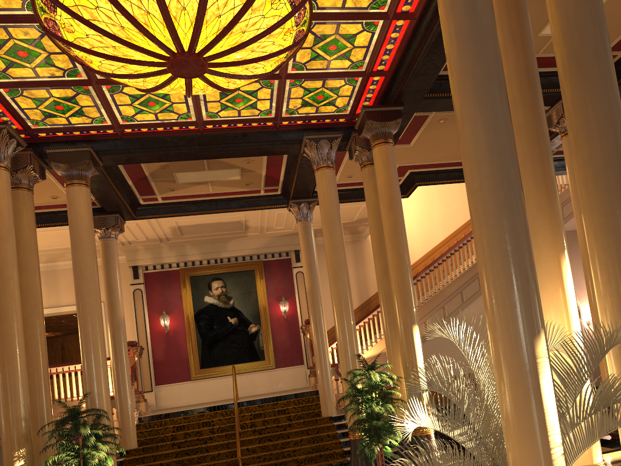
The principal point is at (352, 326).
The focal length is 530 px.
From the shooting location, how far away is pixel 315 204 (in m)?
12.1

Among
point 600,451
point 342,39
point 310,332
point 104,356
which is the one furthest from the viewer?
point 310,332

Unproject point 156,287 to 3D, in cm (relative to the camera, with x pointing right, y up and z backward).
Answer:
(-597, 121, -1602)

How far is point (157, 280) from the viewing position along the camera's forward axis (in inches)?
632

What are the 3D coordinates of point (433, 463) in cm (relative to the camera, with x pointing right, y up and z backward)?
(57, -93, -360)

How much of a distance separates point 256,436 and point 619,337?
8882 millimetres

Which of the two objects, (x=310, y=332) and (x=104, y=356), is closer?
(x=104, y=356)

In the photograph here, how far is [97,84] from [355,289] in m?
11.2

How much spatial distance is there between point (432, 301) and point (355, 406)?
19.5 ft

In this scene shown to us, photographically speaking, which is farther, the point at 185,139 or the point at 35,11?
the point at 185,139

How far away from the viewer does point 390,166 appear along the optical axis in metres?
8.27

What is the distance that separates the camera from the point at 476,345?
12.3ft

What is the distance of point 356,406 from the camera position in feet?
25.7

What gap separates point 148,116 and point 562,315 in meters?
6.93

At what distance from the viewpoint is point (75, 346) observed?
20598 millimetres

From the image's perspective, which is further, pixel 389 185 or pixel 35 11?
pixel 389 185

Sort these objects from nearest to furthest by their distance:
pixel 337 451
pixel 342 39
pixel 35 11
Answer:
pixel 35 11 → pixel 342 39 → pixel 337 451

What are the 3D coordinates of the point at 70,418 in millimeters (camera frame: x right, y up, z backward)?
(-3887, -1276, -7317)

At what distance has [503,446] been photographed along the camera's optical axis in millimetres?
3779

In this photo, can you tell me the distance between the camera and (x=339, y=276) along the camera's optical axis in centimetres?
879

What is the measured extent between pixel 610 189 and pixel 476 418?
178 cm

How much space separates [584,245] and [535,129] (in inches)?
206

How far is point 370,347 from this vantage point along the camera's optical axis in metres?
13.4
